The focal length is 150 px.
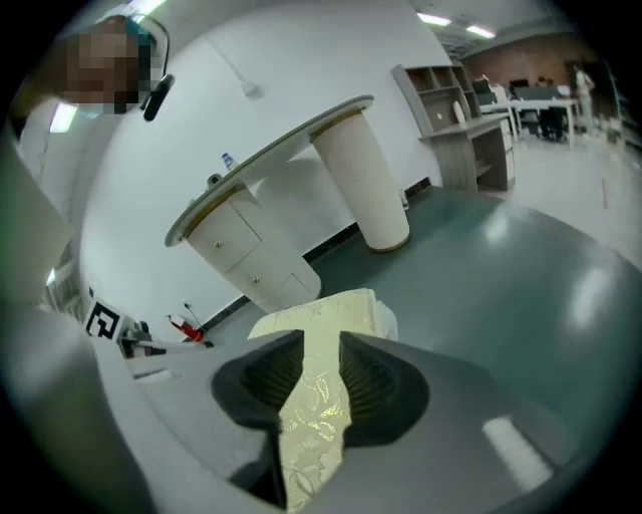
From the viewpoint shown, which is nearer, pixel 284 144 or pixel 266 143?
pixel 284 144

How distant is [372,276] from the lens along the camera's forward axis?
0.780m

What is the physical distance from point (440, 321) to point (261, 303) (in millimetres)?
780

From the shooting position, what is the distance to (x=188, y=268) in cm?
106.2

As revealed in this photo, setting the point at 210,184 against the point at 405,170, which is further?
the point at 405,170

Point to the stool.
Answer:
(336,306)

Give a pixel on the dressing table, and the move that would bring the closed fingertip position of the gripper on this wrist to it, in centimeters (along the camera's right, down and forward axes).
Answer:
[262,252], offset (-25.1, -6.4, 52.3)

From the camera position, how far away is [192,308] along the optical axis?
4.006ft

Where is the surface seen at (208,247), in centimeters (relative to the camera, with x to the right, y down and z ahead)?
(-45.3, -3.0, 52.0)

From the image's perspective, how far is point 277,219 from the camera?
1.063 m

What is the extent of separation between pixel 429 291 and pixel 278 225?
1010 mm

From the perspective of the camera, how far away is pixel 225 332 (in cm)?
114.0

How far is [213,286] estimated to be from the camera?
1.177m

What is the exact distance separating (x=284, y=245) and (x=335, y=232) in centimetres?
56.0

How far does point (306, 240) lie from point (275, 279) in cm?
55.7

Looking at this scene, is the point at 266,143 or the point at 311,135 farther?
the point at 266,143

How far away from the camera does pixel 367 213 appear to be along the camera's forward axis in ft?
2.452

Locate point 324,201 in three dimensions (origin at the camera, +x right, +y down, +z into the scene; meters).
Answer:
(0.019, -0.392, 1.071)

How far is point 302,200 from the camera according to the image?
1.040 metres
